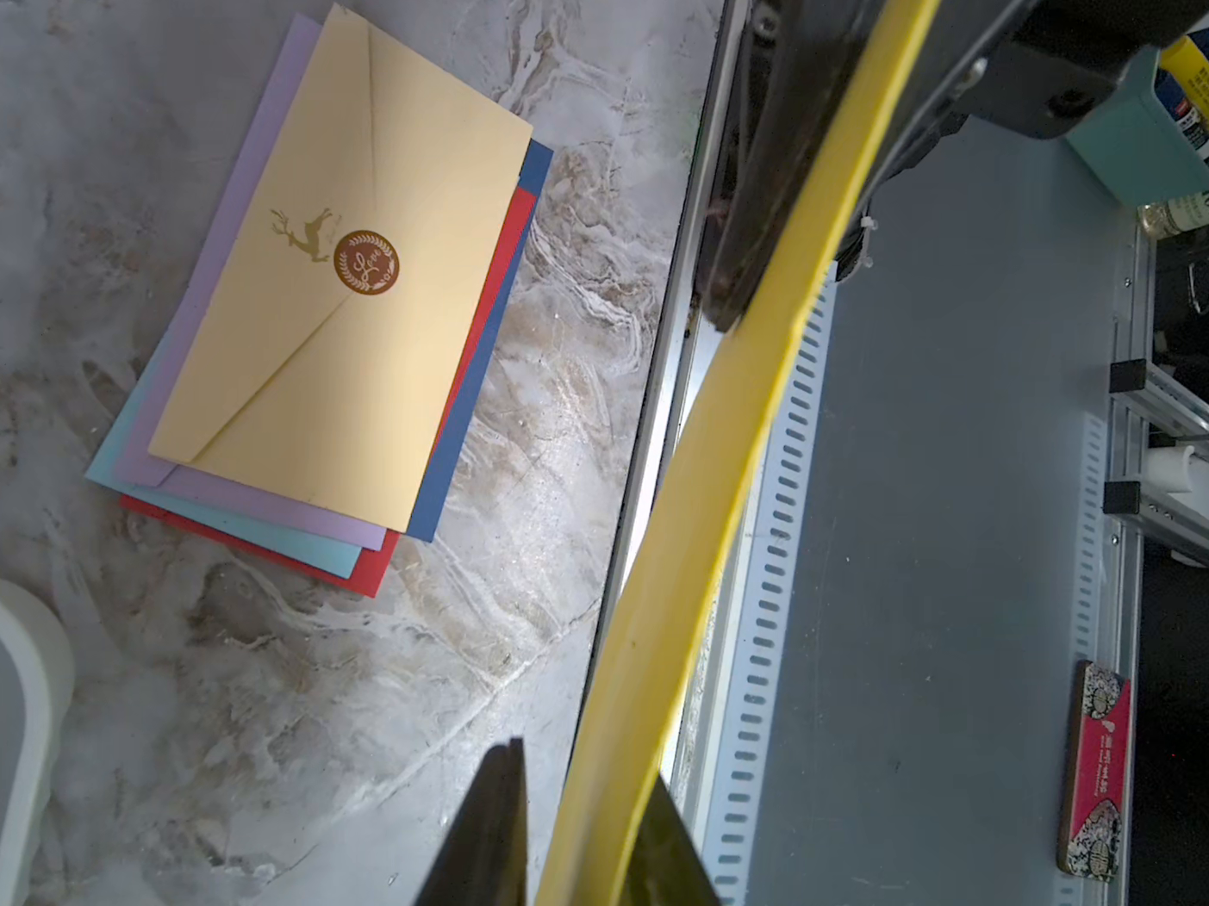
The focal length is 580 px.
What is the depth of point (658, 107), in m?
0.376
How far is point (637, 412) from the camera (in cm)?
34.8
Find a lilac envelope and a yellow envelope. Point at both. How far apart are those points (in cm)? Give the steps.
Lilac envelope: pixel (141, 468), depth ≈ 24.1 cm
Yellow envelope: pixel (308, 396), depth ≈ 27.0 cm
Offset in the image plane ≈ 6.3 cm
Depth offset = 27.0 - 24.1 = 2.9 cm
Straight-line distance = √(offset in the image plane² + depth offset²) = √(6.3² + 2.9²) = 6.9 cm
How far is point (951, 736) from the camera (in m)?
0.438
